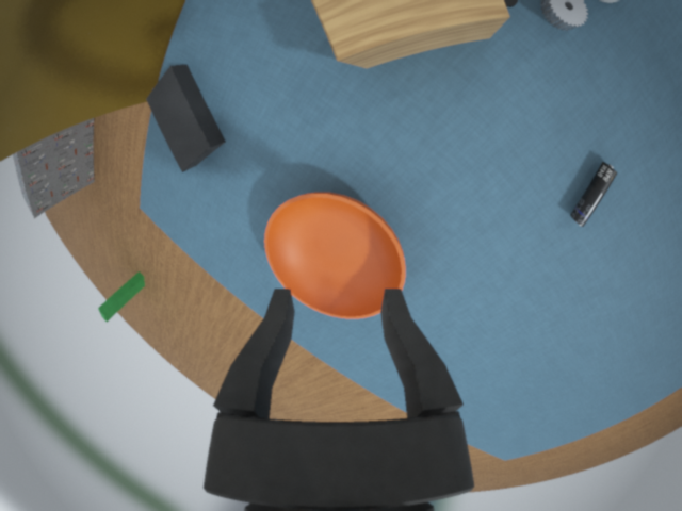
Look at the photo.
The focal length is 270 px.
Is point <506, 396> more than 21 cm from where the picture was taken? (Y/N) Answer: Y
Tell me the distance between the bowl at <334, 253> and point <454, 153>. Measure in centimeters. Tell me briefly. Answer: As the crow flies, the bowl at <334, 253> to point <454, 153> is 13.4 cm.
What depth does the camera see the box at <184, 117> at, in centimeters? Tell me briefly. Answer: The box at <184, 117> is at a depth of 19.3 cm.
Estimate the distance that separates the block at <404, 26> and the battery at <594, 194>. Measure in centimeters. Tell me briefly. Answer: The real-world distance between the block at <404, 26> and the battery at <594, 194> is approximately 16.3 cm.
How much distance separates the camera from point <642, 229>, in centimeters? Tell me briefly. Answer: Measured from the camera, point <642, 229> is 12.6 cm away.
